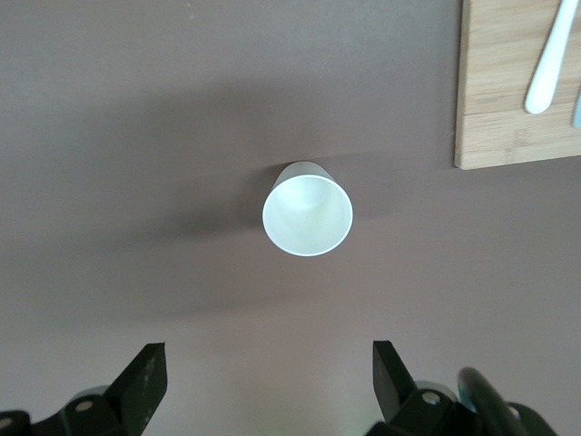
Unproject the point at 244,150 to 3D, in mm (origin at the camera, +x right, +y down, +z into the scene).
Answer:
(-48, -70, 356)

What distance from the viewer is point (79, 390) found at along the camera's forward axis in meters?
0.489

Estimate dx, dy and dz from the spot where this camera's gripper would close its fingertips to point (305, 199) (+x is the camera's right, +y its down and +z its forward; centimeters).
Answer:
(2.5, -8.1, 21.3)

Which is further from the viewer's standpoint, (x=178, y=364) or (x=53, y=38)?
(x=178, y=364)

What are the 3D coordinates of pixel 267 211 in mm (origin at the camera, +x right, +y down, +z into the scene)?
(-22, -7, 306)

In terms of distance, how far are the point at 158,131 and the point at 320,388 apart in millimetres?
398

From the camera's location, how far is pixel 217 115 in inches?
13.45

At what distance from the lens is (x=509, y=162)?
0.351 meters

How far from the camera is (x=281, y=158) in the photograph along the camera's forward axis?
14.20 inches

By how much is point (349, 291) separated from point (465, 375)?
1.044 feet

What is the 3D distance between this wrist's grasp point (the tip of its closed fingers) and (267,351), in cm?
32.4

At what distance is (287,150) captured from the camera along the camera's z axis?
35.7 cm

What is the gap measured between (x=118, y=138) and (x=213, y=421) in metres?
0.423

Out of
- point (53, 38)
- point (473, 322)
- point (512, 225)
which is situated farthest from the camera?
point (473, 322)

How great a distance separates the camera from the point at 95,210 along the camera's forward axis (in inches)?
14.94

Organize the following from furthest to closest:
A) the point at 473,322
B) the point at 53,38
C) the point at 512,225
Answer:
the point at 473,322, the point at 512,225, the point at 53,38

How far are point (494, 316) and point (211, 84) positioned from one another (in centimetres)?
43.6

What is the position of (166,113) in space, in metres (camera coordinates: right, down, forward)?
(-0.122, -0.103, 0.340)

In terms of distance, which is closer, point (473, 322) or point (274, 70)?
point (274, 70)

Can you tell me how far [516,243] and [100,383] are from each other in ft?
1.876

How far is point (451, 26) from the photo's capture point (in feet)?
1.028

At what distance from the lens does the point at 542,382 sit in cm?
49.9

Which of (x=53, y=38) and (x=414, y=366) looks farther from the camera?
(x=414, y=366)

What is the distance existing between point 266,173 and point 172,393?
35.2 cm

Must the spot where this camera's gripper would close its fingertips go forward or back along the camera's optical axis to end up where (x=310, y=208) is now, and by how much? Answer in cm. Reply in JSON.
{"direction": "forward", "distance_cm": 21.3}

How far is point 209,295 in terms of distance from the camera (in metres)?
0.428

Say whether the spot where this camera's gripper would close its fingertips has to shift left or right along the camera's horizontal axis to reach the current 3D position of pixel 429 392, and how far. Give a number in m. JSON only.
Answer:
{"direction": "right", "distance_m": 0.052}
